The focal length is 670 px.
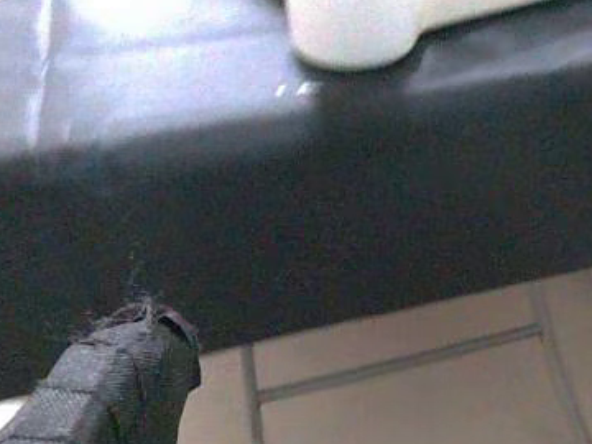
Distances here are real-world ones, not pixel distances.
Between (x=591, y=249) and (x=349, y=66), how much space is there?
143 mm

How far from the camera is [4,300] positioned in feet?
0.90

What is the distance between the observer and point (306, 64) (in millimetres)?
287

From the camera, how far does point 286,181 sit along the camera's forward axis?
0.27 metres

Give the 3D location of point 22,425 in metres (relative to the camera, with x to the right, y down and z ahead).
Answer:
(-0.028, 0.021, 0.070)

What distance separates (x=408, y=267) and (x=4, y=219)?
16.3 centimetres

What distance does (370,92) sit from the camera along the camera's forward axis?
0.879ft

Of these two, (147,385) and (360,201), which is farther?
(360,201)

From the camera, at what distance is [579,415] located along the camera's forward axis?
2.756 feet

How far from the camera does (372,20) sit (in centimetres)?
26.4

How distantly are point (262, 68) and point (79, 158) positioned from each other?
3.30 inches

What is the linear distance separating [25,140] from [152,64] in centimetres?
6.5

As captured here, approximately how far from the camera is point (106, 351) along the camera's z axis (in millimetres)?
82

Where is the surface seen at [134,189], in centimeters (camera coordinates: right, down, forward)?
(-6.1, -1.2, 25.9)

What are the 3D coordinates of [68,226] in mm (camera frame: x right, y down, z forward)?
(-86, 2, 262)

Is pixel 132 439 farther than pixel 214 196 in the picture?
No

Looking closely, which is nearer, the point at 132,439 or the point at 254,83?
the point at 132,439

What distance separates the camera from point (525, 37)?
28.9 centimetres

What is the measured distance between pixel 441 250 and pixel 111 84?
0.514ft

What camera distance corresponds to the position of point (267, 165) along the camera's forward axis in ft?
0.86

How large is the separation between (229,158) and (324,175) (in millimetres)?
38
